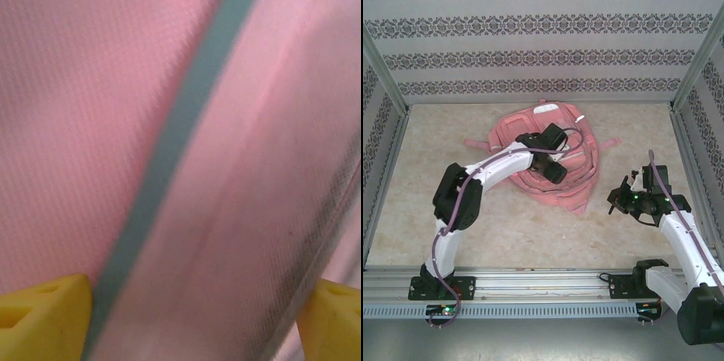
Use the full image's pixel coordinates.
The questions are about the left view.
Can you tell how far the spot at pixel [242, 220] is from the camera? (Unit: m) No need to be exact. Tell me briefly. Its depth is about 0.09 m.
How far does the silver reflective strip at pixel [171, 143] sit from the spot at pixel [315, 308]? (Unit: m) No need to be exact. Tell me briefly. Roughly 0.06 m.
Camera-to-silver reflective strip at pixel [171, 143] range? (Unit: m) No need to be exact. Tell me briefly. Estimated at 0.09 m.
